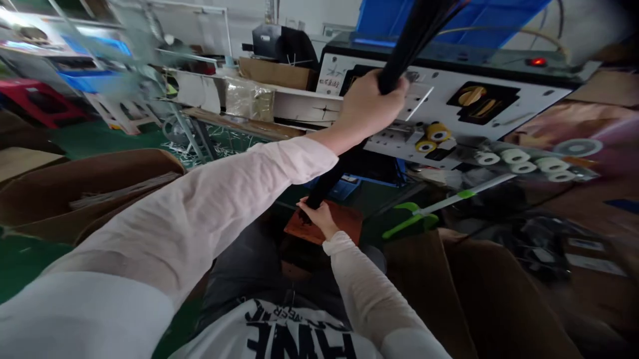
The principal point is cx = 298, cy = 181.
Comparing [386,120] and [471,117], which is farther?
[471,117]

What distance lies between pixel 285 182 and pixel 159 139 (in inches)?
95.26

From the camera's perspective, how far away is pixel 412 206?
1.160 meters

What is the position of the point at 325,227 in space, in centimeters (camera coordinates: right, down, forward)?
(6.9, 15.6, 40.1)

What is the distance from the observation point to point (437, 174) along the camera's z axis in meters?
0.511

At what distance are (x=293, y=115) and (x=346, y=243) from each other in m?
0.458

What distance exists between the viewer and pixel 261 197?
167 millimetres

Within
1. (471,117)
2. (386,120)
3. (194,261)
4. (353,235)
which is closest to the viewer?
(194,261)

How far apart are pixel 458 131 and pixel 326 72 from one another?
13.50 inches

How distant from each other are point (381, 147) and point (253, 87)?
39.0 centimetres

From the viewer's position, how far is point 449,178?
1389 millimetres

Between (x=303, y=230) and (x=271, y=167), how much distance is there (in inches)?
18.74

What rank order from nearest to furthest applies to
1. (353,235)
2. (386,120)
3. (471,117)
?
1. (386,120)
2. (471,117)
3. (353,235)

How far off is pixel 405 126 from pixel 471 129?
127mm

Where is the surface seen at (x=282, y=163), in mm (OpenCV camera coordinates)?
(-17, -23, 156)

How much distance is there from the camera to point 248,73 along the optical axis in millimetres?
452

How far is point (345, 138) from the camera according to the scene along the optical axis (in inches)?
6.47

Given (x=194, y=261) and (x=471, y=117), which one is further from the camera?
(x=471, y=117)

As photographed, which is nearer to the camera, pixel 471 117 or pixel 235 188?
pixel 235 188

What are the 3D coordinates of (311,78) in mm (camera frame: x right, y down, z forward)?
(34, -353, 405)

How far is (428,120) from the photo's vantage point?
0.353 m

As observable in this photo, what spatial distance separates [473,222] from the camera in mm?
1261

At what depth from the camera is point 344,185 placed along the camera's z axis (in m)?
1.193
